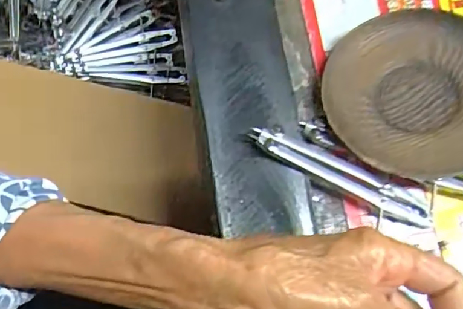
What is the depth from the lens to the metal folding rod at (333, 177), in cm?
29.7
